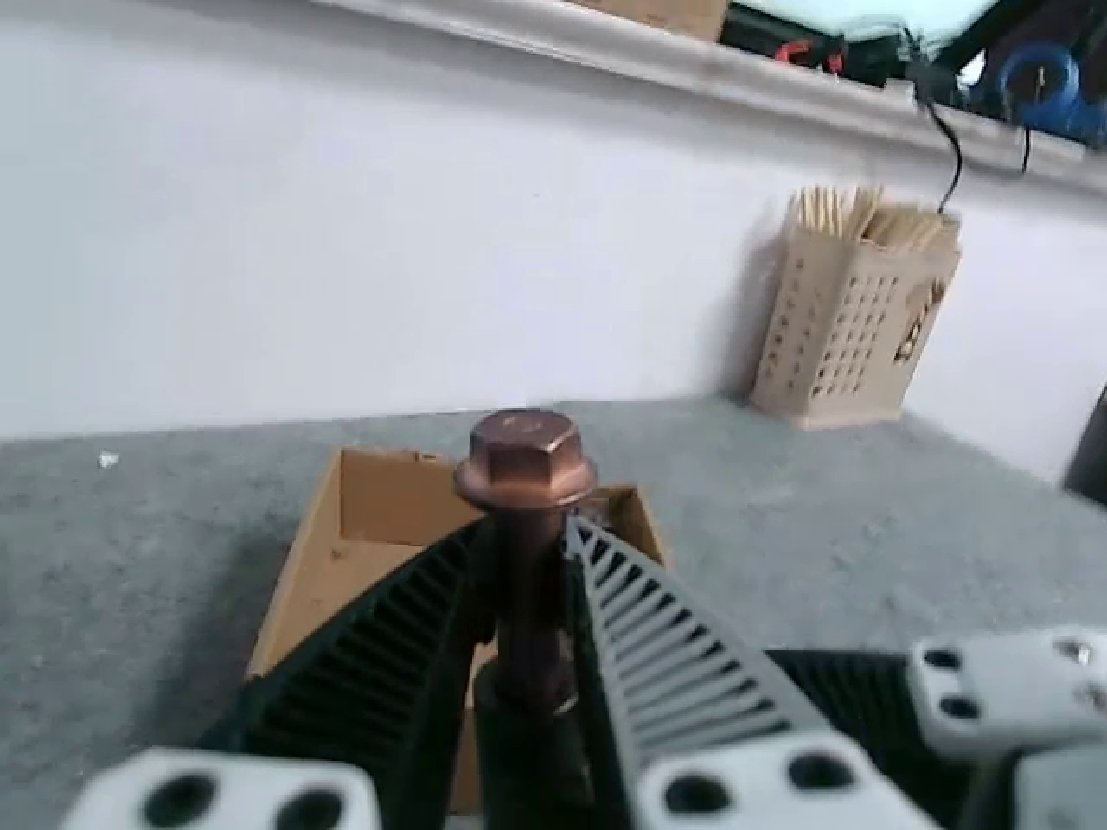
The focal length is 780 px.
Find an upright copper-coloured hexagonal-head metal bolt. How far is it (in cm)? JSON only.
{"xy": [523, 462], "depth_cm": 10.6}
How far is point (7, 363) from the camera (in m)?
0.405
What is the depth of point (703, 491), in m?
0.524
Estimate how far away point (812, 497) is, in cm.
54.9
